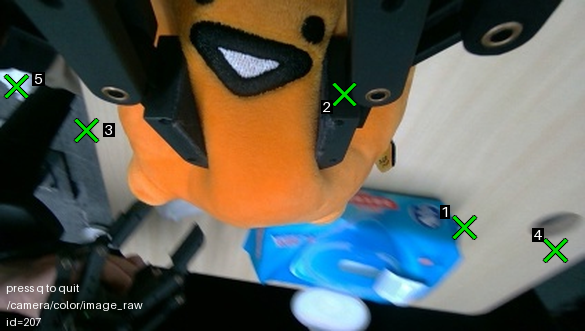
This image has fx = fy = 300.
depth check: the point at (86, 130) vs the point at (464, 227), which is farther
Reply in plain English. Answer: The point at (86, 130) is further.
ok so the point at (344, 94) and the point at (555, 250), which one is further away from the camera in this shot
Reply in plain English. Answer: I think the point at (555, 250).
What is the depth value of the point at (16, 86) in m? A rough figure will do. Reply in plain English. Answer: 0.92 m from the camera.
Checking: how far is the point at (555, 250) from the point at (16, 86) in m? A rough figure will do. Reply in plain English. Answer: ~1.36 m
